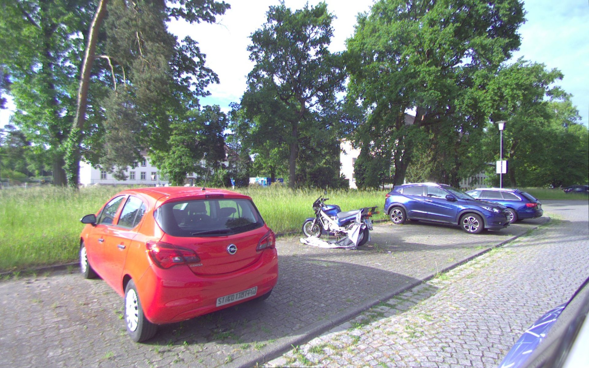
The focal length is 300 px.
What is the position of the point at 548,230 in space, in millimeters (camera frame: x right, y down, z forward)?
(9296, 1724, 10965)

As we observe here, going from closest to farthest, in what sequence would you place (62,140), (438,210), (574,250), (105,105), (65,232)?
1. (65,232)
2. (574,250)
3. (438,210)
4. (105,105)
5. (62,140)

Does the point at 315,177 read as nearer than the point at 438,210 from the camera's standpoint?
No

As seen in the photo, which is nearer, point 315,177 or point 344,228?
point 344,228

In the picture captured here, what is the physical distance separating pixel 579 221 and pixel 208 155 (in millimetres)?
44903

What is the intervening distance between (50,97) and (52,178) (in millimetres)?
6139

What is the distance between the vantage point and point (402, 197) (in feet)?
38.6

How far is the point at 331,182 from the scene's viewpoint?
35.8m

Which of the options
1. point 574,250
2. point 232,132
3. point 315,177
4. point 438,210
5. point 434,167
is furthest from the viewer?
point 232,132

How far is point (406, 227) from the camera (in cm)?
1075

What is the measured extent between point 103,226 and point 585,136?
88.6 metres

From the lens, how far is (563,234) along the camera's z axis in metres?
9.59

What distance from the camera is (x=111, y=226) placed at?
388 centimetres

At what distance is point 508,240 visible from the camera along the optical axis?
28.9 ft

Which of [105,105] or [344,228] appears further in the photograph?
[105,105]

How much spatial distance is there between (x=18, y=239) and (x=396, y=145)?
2886 cm

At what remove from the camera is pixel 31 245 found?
5.40 meters

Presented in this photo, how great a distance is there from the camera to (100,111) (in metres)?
21.4

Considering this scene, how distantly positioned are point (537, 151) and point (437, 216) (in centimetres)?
5526

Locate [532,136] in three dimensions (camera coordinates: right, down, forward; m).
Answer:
(45.17, -7.84, 56.98)

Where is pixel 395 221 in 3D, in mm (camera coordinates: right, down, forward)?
(4108, 1533, 11919)

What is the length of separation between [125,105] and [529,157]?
61.0 meters

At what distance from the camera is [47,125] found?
75.0 feet
